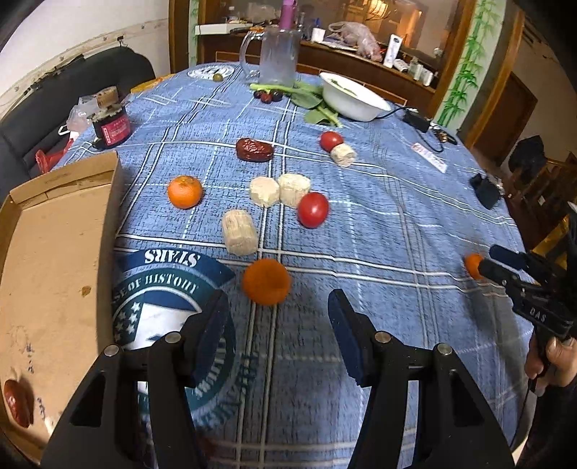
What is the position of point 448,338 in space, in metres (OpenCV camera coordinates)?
(0.167, 0.100, 0.152)

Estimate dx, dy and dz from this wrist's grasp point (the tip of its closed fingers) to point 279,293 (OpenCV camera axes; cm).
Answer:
(0.1, 0.4, 1.7)

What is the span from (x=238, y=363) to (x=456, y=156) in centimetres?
61.9

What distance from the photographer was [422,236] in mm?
221

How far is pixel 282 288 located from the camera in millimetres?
149

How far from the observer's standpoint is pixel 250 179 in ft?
0.765

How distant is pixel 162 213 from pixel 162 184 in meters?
0.044

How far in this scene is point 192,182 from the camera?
18.7cm

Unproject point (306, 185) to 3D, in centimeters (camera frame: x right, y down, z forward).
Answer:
(2.7, -4.9, 20.8)

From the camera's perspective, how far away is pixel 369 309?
0.166m

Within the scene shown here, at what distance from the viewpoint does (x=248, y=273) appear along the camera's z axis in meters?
0.150

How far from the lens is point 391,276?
0.611 feet

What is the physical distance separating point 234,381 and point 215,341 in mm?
63

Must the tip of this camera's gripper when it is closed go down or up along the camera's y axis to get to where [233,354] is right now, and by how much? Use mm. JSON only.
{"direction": "down", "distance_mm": 46}

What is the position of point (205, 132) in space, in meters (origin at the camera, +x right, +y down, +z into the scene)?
(-0.100, -0.145, 0.273)

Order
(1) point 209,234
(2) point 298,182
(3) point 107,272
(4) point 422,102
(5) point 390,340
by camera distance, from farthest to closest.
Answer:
1. (4) point 422,102
2. (2) point 298,182
3. (1) point 209,234
4. (3) point 107,272
5. (5) point 390,340

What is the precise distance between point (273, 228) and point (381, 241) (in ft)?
0.361

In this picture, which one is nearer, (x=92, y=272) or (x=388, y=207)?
(x=92, y=272)

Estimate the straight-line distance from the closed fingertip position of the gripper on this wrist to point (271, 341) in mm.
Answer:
41

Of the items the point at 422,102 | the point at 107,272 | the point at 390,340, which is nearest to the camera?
the point at 390,340

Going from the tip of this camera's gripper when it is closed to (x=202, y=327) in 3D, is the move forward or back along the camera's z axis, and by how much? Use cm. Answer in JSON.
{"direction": "back", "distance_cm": 4.8}

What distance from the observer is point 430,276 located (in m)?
0.191

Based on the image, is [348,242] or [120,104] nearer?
[348,242]

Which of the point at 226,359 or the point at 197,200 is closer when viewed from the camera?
the point at 226,359

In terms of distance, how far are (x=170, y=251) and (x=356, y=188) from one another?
0.210 m

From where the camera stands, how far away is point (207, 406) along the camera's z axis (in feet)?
0.361

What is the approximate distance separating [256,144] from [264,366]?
0.218 metres
